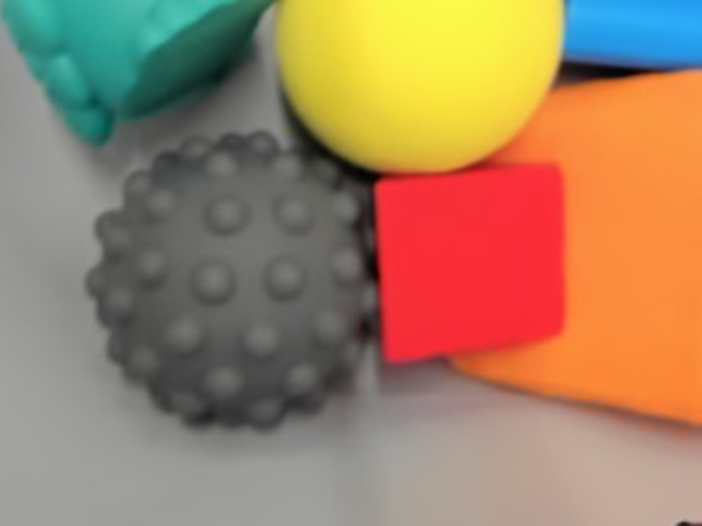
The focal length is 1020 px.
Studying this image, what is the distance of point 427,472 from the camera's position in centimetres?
22.9

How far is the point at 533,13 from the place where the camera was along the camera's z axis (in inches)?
8.27

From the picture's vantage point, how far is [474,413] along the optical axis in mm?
252

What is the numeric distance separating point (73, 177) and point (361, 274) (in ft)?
0.27

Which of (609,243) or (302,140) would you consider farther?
(302,140)

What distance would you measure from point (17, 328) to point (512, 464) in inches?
4.65

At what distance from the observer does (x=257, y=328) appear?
208 millimetres

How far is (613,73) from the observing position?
0.26 meters

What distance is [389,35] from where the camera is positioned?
0.20 metres

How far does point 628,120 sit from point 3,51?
0.15 m

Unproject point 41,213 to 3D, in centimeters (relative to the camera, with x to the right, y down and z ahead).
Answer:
(-7.7, -1.2, 25.2)

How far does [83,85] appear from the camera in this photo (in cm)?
21.4

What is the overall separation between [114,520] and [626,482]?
111 millimetres

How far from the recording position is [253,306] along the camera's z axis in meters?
0.21

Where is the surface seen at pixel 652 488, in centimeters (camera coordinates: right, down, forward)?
(6.5, 4.9, 22.6)

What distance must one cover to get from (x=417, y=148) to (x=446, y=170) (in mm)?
14

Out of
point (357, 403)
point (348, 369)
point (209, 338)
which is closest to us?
point (209, 338)

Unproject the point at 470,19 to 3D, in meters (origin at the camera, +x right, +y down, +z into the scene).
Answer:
(0.023, -0.048, 0.204)

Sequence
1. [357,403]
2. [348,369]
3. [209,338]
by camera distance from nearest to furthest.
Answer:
[209,338], [348,369], [357,403]

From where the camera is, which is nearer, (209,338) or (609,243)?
(209,338)

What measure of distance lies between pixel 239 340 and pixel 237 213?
0.086 ft

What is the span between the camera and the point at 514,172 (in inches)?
9.16

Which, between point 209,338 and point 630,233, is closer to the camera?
point 209,338
